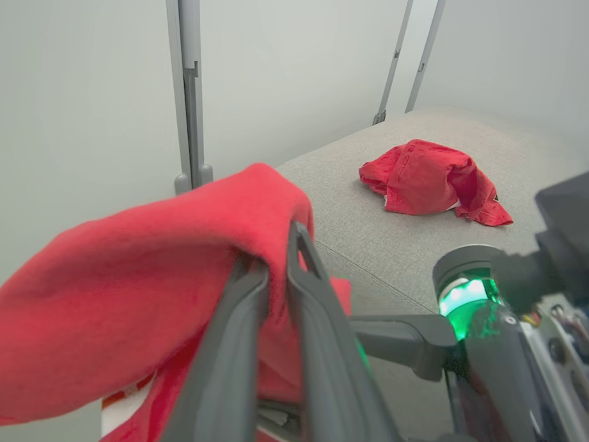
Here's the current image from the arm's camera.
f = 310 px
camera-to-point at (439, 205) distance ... 472 millimetres.
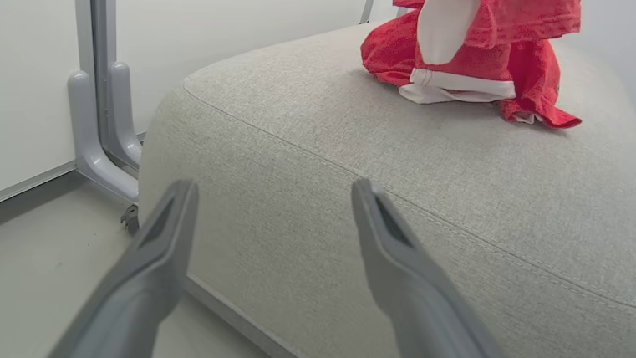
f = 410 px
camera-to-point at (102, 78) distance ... 678 millimetres.
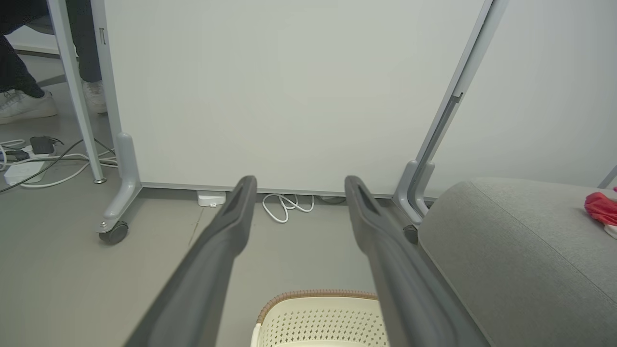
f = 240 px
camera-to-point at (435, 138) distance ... 846 millimetres.
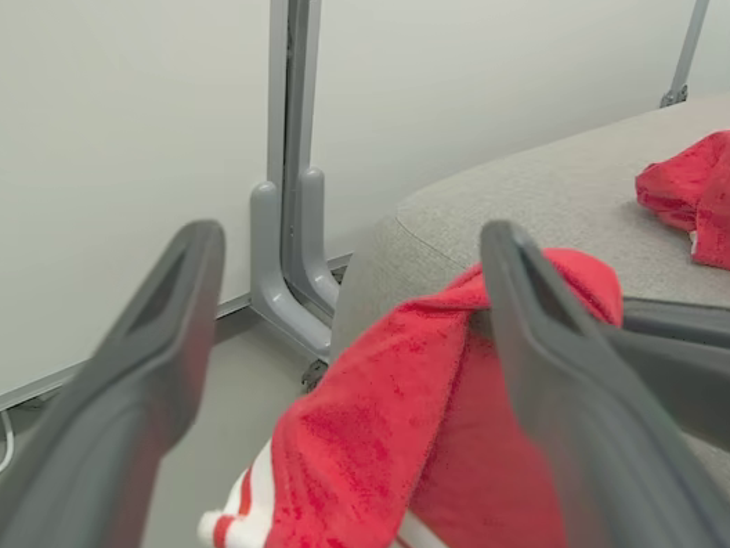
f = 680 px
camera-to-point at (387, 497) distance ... 167 millimetres.
